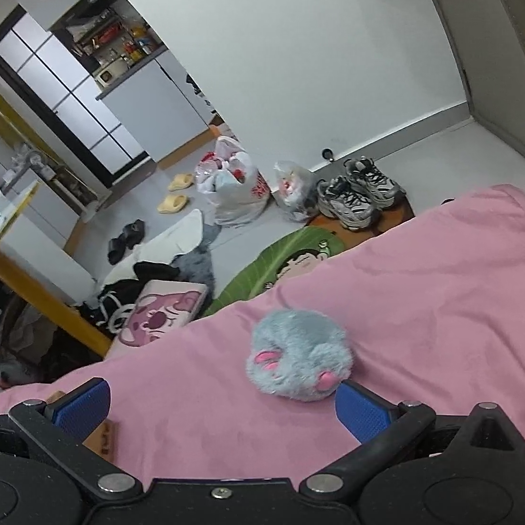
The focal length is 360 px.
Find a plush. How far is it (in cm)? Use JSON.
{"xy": [299, 355], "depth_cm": 26.9}
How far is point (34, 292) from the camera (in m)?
1.025
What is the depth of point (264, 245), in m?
1.247
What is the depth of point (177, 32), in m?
0.891
